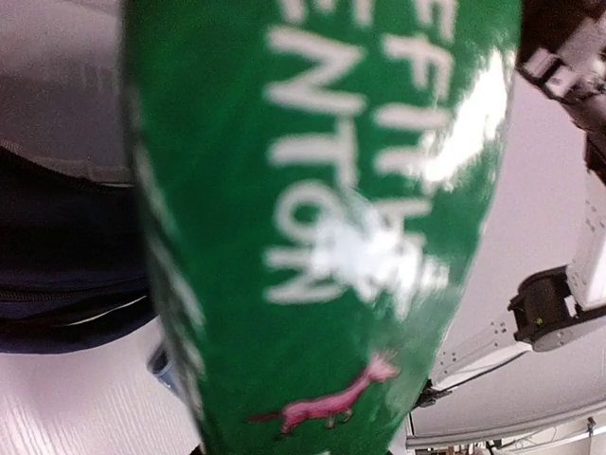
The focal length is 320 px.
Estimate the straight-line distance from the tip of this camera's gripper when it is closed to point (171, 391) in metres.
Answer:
0.19

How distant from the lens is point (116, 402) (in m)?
0.19

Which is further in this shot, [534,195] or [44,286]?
[534,195]

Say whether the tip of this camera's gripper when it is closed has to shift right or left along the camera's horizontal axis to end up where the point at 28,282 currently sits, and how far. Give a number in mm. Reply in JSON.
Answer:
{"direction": "left", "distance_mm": 171}

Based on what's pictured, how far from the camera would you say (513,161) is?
24.31 inches

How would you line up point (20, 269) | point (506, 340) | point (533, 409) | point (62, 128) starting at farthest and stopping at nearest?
point (533, 409) > point (506, 340) > point (62, 128) > point (20, 269)

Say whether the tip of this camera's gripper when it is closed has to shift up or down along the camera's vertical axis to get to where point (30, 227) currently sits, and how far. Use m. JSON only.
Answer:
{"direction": "up", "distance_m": 0.048}

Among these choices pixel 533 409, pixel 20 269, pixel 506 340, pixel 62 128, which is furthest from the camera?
pixel 533 409

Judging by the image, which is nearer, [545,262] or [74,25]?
[74,25]

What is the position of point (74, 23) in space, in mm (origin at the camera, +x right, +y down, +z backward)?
(-222, -199, -229)

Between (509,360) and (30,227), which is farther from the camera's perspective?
(509,360)

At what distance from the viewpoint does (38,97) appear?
192mm

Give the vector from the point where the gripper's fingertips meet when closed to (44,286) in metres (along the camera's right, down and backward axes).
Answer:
(-0.166, -0.009, -0.072)

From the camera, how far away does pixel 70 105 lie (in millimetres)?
220

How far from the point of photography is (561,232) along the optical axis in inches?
21.78

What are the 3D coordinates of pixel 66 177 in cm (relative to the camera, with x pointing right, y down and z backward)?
(-17.6, -3.4, -20.4)

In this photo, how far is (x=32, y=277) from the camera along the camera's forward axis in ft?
0.52

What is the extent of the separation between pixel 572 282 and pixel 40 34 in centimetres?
61.9

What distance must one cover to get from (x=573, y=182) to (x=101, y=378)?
0.87 m

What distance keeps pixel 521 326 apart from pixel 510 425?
500mm

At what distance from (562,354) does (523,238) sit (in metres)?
0.30

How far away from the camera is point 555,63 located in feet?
0.34

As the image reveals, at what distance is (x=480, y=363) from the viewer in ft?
1.25

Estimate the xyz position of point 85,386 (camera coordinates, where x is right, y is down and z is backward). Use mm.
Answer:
(-148, 116, -175)

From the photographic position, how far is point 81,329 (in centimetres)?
18.5

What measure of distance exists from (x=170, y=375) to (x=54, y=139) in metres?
0.21

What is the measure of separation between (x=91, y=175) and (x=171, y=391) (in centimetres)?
19.1
